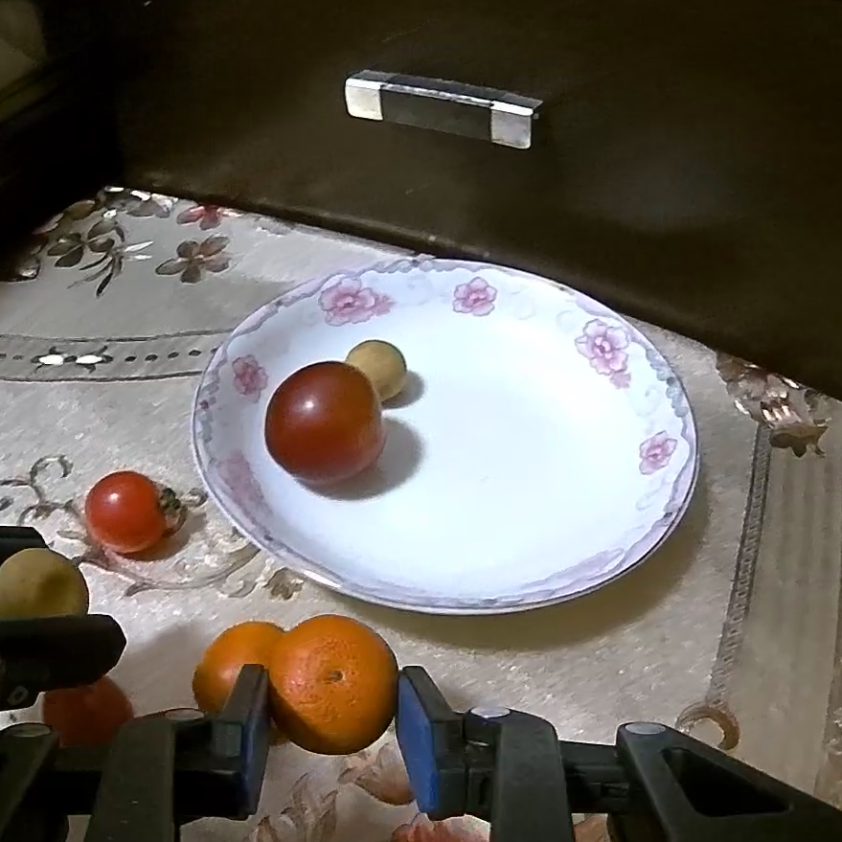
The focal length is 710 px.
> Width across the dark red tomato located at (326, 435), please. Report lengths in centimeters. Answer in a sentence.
Edge to edge, the dark red tomato located at (326, 435) spans 4 centimeters.
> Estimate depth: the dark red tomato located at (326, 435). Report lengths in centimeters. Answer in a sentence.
The range from the camera to the dark red tomato located at (326, 435) is 23 centimeters.
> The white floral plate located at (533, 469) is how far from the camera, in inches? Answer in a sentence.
In this image, the depth of the white floral plate located at (533, 469) is roughly 10 inches.
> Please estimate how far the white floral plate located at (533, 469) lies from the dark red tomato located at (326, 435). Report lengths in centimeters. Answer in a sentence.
In the real scene, the white floral plate located at (533, 469) and the dark red tomato located at (326, 435) are separated by 8 centimeters, point to point.
